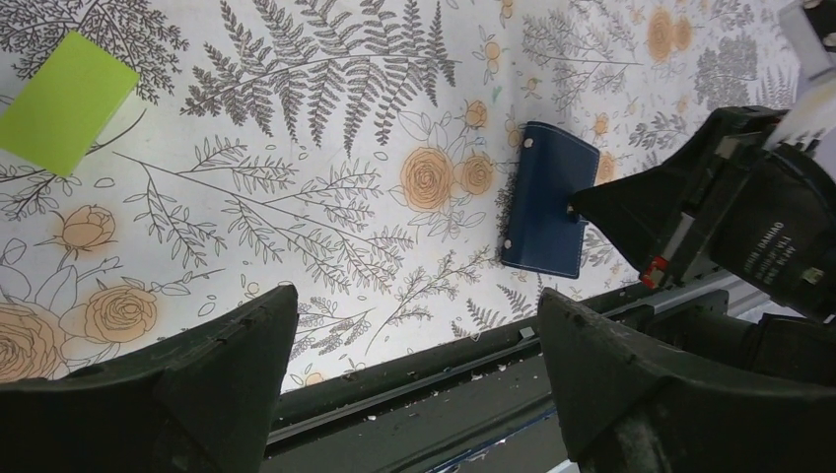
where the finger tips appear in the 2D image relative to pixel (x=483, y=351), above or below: Above.
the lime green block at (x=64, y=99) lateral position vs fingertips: 12.9 cm to the left.
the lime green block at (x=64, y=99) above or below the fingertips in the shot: Above.
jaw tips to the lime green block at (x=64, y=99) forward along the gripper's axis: 5.8 cm.
